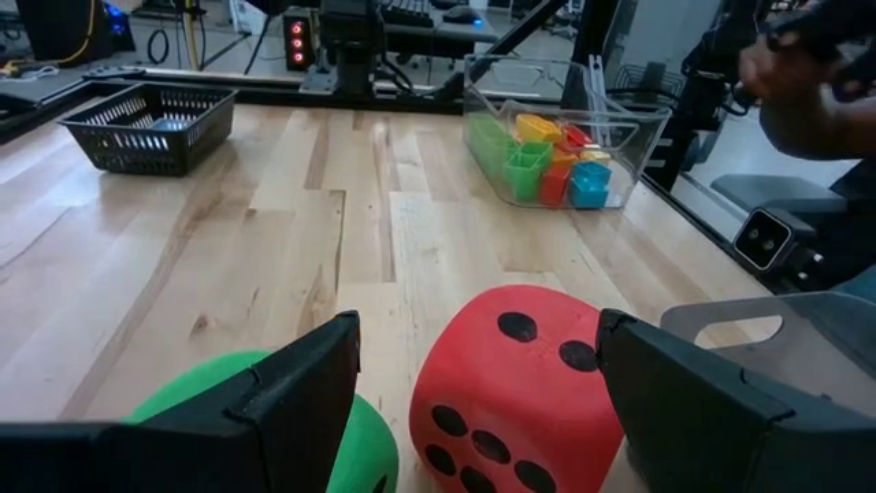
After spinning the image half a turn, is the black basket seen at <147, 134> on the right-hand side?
Yes.
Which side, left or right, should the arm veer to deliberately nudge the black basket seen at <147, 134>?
Left.
